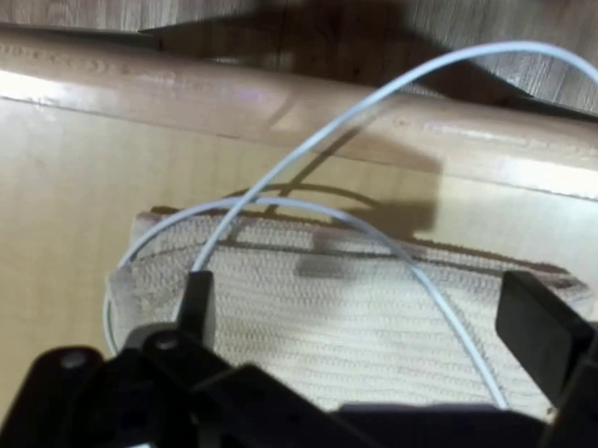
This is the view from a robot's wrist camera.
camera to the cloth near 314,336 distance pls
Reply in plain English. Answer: The camera is separated from the cloth near 314,336 by 220 millimetres.
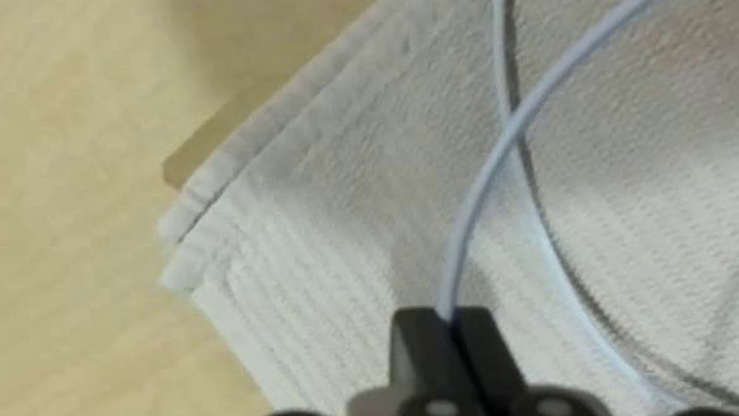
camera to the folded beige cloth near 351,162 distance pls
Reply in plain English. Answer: The camera is separated from the folded beige cloth near 351,162 by 273 millimetres.
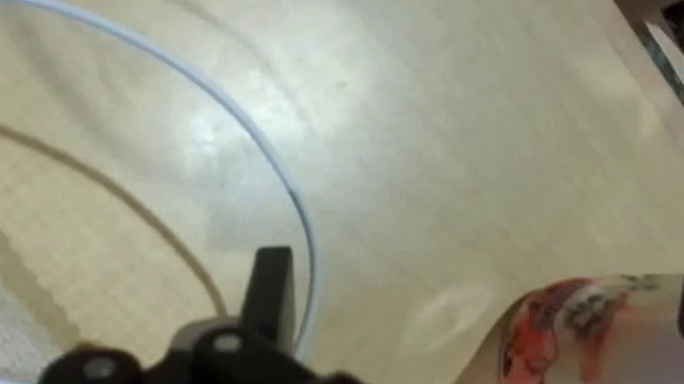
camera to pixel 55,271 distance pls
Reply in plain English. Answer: The camera is separated from pixel 55,271 by 204 millimetres.
